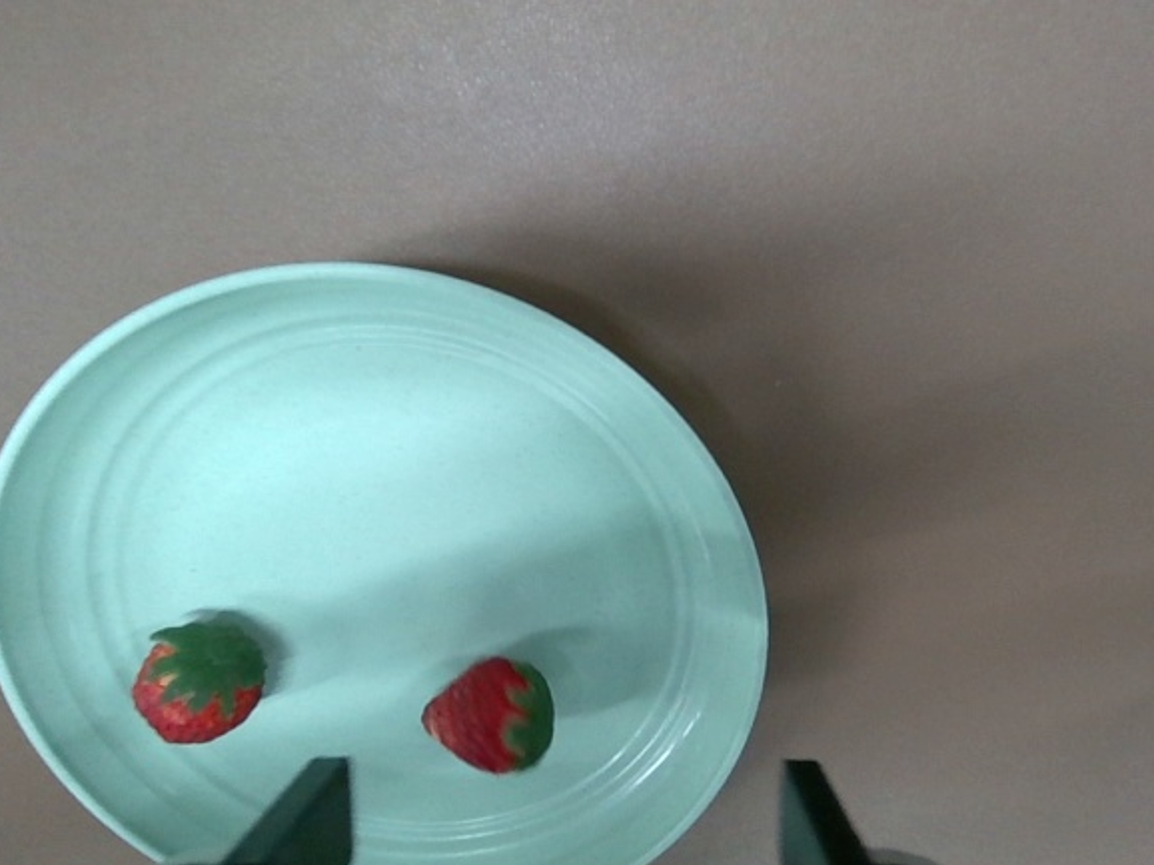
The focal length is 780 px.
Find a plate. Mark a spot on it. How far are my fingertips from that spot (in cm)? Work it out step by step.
Where the fingertips would meet: at (568, 780), depth ≈ 16.4 cm
Plate: at (372, 460), depth ≈ 20.1 cm
Ahead = object depth − fingertip depth = 20.1 − 16.4 = 3.7 cm
Right of the fingertips ≈ -5.3 cm
Down from the fingertips ≈ -6.9 cm
Straight-line distance = √(ahead² + right² + down²) = √(3.7² + (-5.3)² + (-6.9)²) = 9.5 cm
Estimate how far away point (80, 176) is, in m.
0.18
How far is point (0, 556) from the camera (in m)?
0.19
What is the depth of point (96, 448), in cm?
18.7
